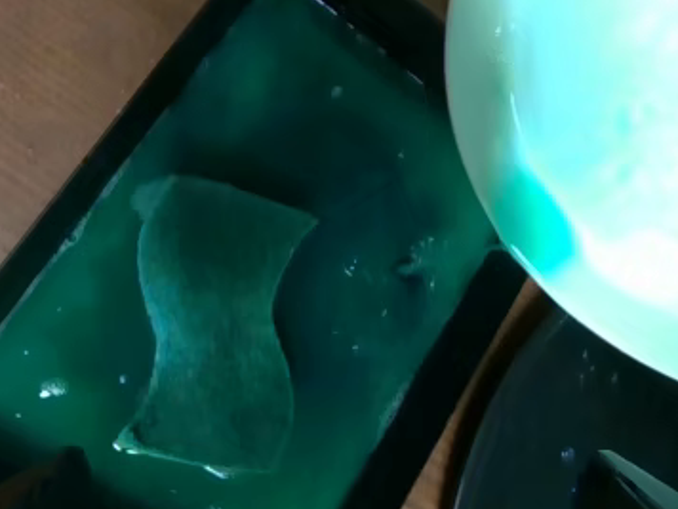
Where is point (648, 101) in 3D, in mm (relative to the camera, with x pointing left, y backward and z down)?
(-88, -177, -43)

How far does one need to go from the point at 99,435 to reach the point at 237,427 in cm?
5.8

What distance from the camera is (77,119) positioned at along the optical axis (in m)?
0.270

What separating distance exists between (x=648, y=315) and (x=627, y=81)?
0.071 m

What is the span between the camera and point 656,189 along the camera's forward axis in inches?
7.22

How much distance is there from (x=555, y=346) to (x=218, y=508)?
0.188m

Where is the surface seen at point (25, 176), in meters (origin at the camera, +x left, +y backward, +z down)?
(0.133, -0.262, -0.033)

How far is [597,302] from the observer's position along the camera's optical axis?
18.9 cm

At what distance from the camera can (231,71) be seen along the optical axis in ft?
0.958

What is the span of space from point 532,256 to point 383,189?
133 mm

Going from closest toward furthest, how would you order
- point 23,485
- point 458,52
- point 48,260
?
point 23,485, point 458,52, point 48,260

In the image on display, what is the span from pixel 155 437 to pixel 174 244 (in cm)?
8.1

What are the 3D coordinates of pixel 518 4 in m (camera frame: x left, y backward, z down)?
(-0.049, -0.170, -0.068)

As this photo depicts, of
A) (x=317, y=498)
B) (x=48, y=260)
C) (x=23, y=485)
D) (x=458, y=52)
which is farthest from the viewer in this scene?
(x=317, y=498)

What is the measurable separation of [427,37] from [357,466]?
20.7cm

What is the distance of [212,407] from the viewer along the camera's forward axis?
0.864 ft

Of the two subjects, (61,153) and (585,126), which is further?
(61,153)

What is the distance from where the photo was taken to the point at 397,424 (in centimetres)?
30.2

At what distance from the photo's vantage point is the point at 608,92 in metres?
0.178

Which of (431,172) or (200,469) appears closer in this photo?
(200,469)

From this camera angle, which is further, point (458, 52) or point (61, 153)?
point (61, 153)

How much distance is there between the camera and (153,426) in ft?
0.828

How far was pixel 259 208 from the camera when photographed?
281 millimetres
